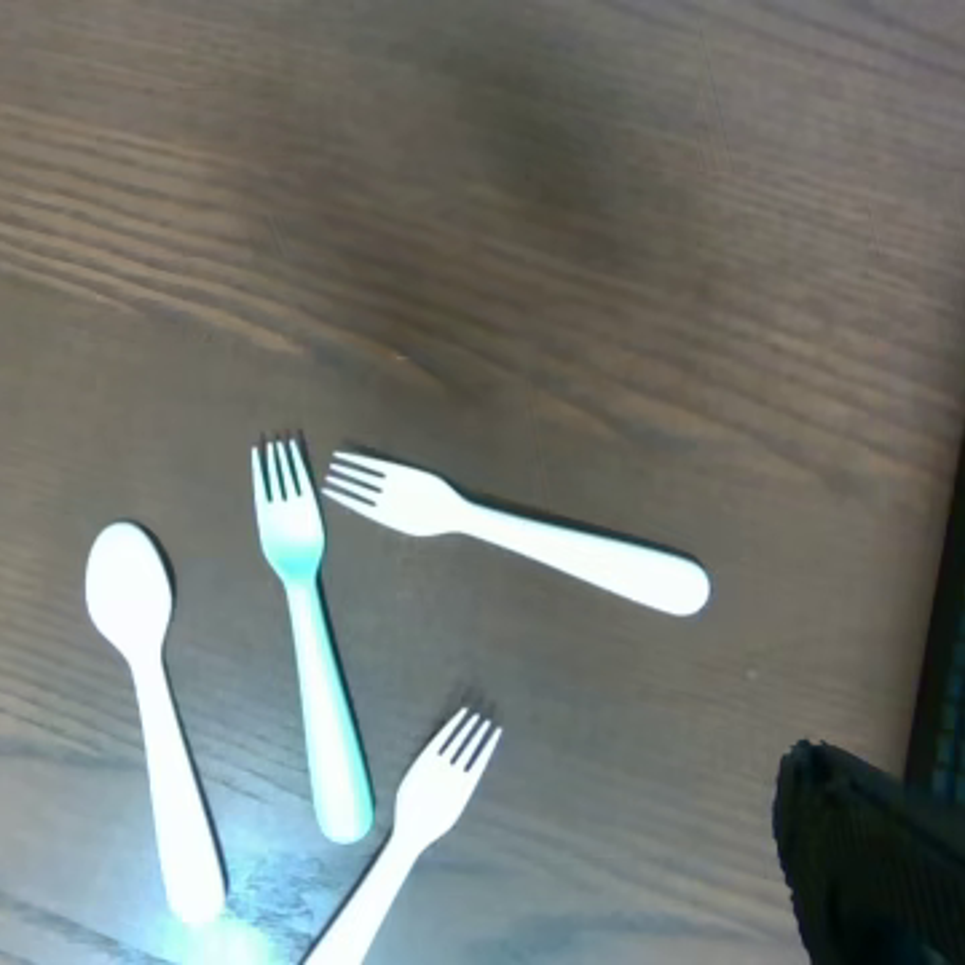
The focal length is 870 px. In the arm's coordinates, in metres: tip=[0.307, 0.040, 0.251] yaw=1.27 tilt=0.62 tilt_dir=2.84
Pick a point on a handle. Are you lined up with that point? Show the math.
Handle: at (333, 738)
Spot straight below the gripper: (357, 669)
Offset right in the image ≈ -0.010 m
Offset up in the image ≈ -0.026 m
Image right, in the arm's axes = (cos(yaw), sin(yaw)) = (cos(1.27), sin(1.27)) = (0.296, 0.955)
Image up, in the arm's axes = (-sin(yaw), cos(yaw)) = (-0.955, 0.296)
Move = offset right · image right + offset up · image up = -0.010 · (0.296, 0.955) + (-0.026) · (-0.955, 0.296) = (0.022, -0.017) m
Goal = tip + move = (0.307, 0.040) + (0.022, -0.017) = (0.329, 0.023) m
Length of the move = √(0.022² + (-0.017)²) = 0.028 m
Lined up (within 0.02 m)? 0.028 ≥ 0.02, so no
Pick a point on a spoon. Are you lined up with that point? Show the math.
Spoon: at (130, 601)
Spot straight below the gripper: (357, 669)
Offset right in the image ≈ -0.093 m
Offset up in the image ≈ 0.027 m
Image right, in the arm's axes = (cos(yaw), sin(yaw)) = (cos(1.27), sin(1.27)) = (0.296, 0.955)
Image up, in the arm's axes = (-sin(yaw), cos(yaw)) = (-0.955, 0.296)
Move = offset right · image right + offset up · image up = -0.093 · (0.296, 0.955) + 0.027 · (-0.955, 0.296) = (-0.053, -0.081) m
Goal = tip + move = (0.307, 0.040) + (-0.053, -0.081) = (0.254, -0.041) m
Length of the move = √((-0.053)² + (-0.081)²) = 0.097 m
Lined up (within 0.02 m)? 0.097 ≥ 0.02, so no
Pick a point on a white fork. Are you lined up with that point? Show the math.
White fork: at (381, 486)
Spot straight below the gripper: (357, 669)
Offset right in the image ≈ 0.009 m
Offset up in the image ≈ 0.075 m
Image right, in the arm's axes = (cos(yaw), sin(yaw)) = (cos(1.27), sin(1.27)) = (0.296, 0.955)
Image up, in the arm's axes = (-sin(yaw), cos(yaw)) = (-0.955, 0.296)
Move = offset right · image right + offset up · image up = 0.009 · (0.296, 0.955) + 0.075 · (-0.955, 0.296) = (-0.069, 0.031) m
Goal = tip + move = (0.307, 0.040) + (-0.069, 0.031) = (0.238, 0.071) m
Length of the move = √((-0.069)² + 0.031²) = 0.076 m
Lined up (within 0.02 m)? 0.076 ≥ 0.02, so no
